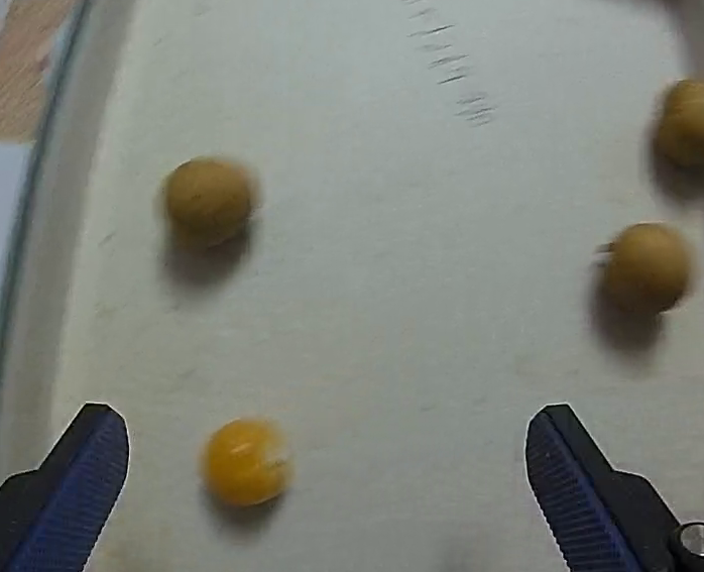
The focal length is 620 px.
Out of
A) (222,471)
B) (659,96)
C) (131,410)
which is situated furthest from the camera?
(659,96)

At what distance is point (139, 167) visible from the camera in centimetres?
18.3

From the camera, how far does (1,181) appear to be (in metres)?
0.182

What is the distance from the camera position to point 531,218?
0.584 ft

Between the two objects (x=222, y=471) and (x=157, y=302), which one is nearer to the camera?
(x=222, y=471)

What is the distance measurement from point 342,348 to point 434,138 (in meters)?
0.069

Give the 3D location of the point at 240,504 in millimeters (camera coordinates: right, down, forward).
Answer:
(-28, 56, 150)

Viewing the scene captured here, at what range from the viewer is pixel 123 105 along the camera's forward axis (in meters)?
0.188

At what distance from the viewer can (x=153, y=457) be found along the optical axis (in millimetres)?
164

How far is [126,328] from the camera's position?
172 mm

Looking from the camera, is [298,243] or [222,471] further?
[298,243]

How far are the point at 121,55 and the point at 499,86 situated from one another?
127mm

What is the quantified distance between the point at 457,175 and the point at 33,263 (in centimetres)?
12.3

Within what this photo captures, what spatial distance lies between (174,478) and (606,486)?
0.117m

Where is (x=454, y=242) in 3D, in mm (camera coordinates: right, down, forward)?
(29, -12, 176)

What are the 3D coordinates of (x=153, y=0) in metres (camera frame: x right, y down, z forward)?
(-0.071, -0.101, 0.198)

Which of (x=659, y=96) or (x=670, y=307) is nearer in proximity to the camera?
(x=670, y=307)

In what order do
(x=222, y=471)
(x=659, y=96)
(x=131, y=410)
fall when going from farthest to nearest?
(x=659, y=96) → (x=131, y=410) → (x=222, y=471)

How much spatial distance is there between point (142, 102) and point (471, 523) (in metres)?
0.162

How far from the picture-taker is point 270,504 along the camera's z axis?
0.527 feet

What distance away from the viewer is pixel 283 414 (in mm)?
166

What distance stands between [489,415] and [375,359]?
3.5cm

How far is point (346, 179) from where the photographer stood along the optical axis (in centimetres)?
18.0
